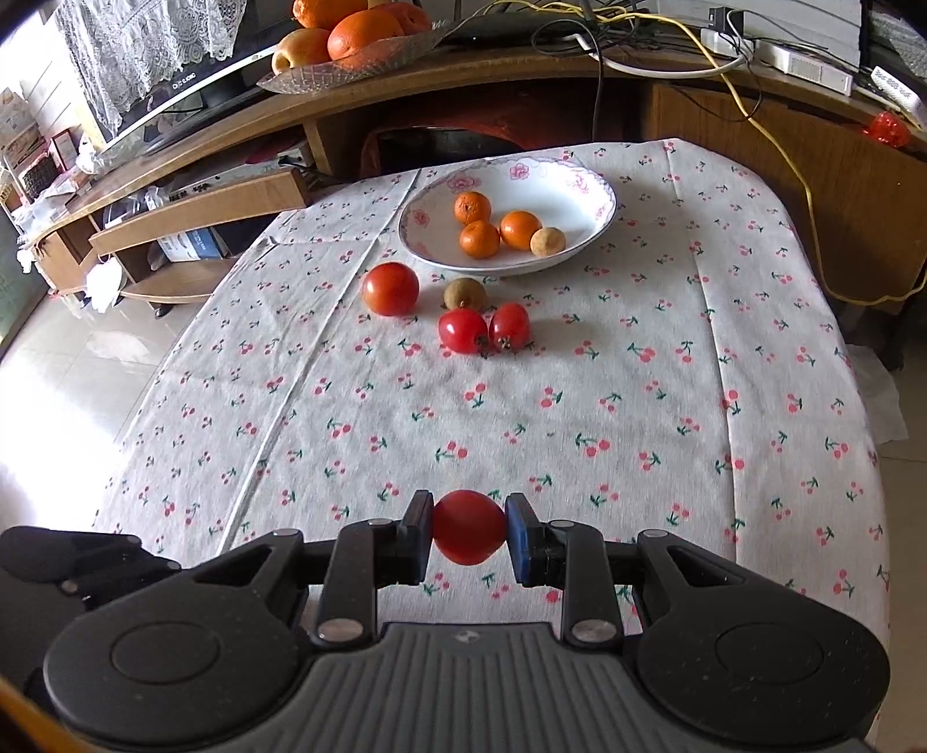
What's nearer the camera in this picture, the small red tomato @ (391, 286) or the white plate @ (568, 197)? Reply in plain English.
It looks like the small red tomato is nearer.

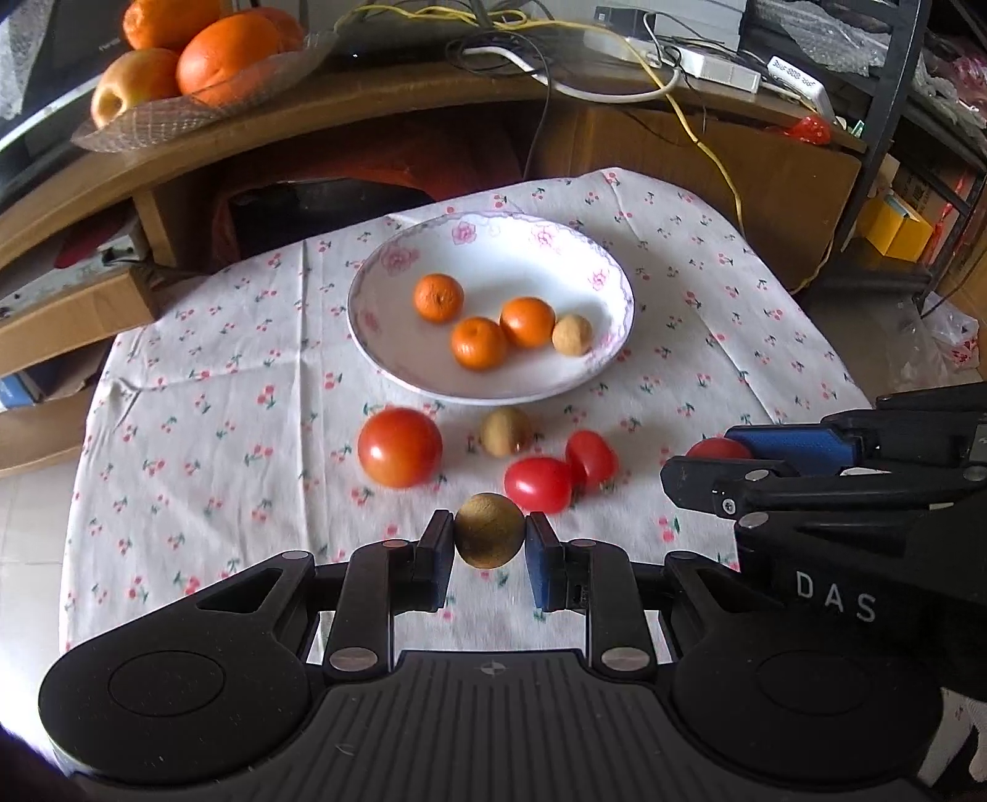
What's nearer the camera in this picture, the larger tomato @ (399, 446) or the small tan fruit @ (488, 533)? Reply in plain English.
It looks like the small tan fruit is nearer.

